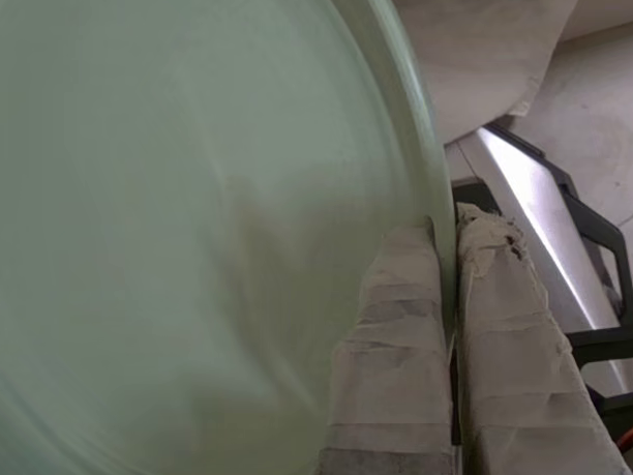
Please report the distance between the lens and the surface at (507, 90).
~802 mm

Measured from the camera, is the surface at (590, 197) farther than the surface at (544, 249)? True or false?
true

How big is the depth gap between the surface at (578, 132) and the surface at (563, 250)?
~214 mm

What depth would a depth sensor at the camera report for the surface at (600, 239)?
~862 mm

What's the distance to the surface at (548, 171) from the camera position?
~895 mm

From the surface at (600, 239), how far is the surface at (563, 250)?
~58 mm

